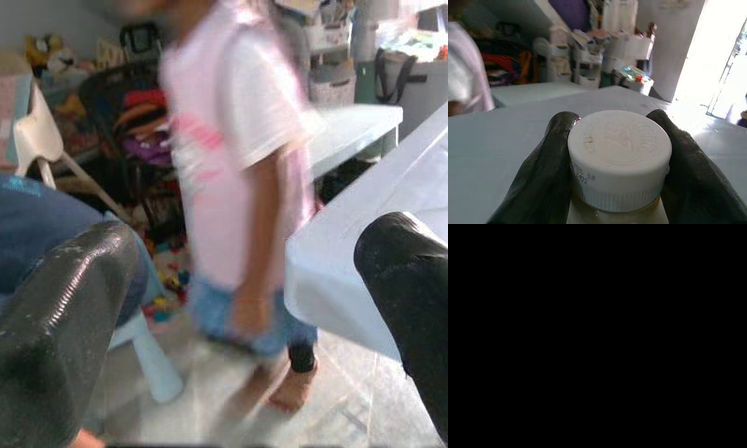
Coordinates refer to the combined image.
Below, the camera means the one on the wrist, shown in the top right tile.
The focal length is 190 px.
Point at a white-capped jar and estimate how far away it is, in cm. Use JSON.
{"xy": [619, 158], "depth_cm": 5.9}
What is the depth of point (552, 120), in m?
0.080
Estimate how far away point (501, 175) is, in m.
0.216
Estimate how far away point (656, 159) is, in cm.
5.9
